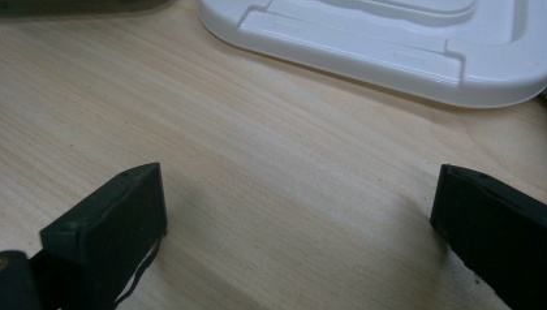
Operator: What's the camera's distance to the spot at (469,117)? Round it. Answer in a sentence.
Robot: From the viewpoint of this photo, the spot at (469,117) is 12cm away.
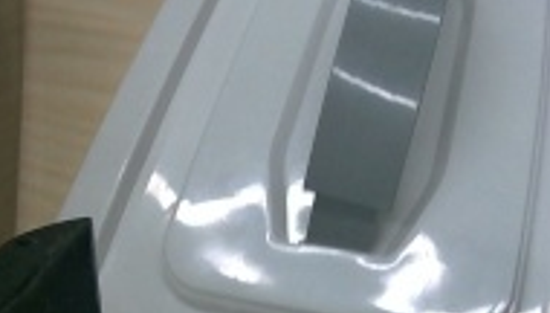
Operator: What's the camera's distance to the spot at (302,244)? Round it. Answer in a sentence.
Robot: From the viewpoint of this photo, the spot at (302,244) is 18cm away.
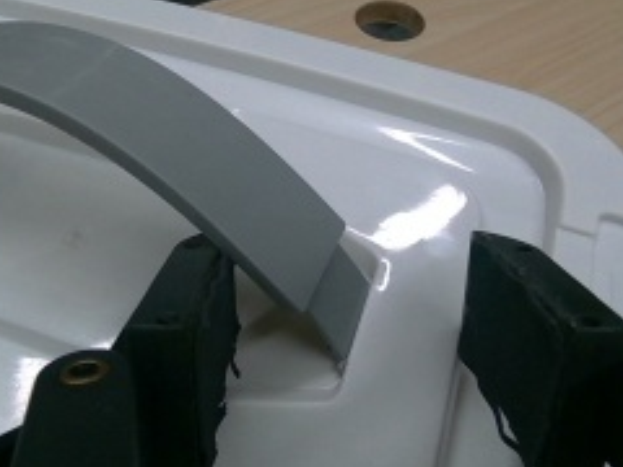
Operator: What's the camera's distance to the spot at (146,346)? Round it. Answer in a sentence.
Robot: From the viewpoint of this photo, the spot at (146,346) is 7cm away.
